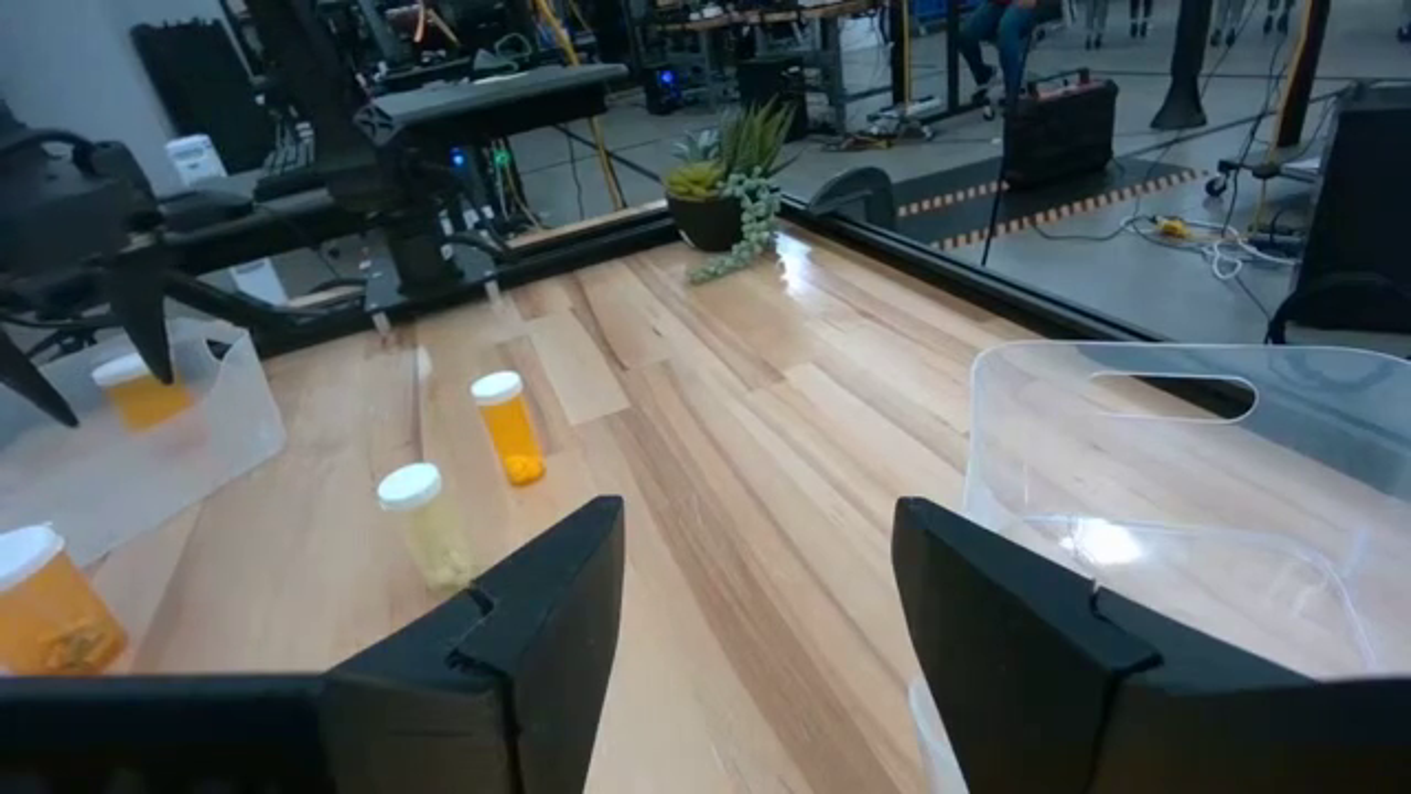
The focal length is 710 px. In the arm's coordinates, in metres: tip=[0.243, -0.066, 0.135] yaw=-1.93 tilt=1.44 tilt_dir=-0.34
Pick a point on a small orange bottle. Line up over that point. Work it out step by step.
Small orange bottle: pixel (497, 393)
Spot straight below the gripper: below the picture
Offset right in the picture ~ -0.133 m
Offset up in the picture ~ 0.245 m
Picture right, in the arm's axes = (cos(yaw), sin(yaw)) = (cos(-1.93), sin(-1.93)) = (-0.352, -0.936)
Picture up, in the arm's axes = (-sin(yaw), cos(yaw)) = (0.936, -0.352)
Move = offset right * picture right + offset up * picture up = -0.133 * (-0.352, -0.936) + 0.245 * (0.936, -0.352) = (0.276, 0.038) m
Target = tip + move = (0.243, -0.066) + (0.276, 0.038) = (0.519, -0.028) m
Distance to move = sqrt(0.276**2 + 0.038**2) = 0.279 m
Lined up to begin with (within 0.02 m)? 0.279 >= 0.02, so no
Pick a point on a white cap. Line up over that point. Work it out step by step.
White cap: pixel (408, 486)
Spot straight below the gripper: below the picture
Offset right in the picture ~ -0.151 m
Offset up in the picture ~ 0.164 m
Picture right, in the arm's axes = (cos(yaw), sin(yaw)) = (cos(-1.93), sin(-1.93)) = (-0.352, -0.936)
Picture up, in the arm's axes = (-sin(yaw), cos(yaw)) = (0.936, -0.352)
Move = offset right * picture right + offset up * picture up = -0.151 * (-0.352, -0.936) + 0.164 * (0.936, -0.352) = (0.207, 0.084) m
Target = tip + move = (0.243, -0.066) + (0.207, 0.084) = (0.450, 0.018) m
Distance to move = sqrt(0.207**2 + 0.084**2) = 0.223 m
Lined up to begin with (within 0.02 m)? 0.223 >= 0.02, so no
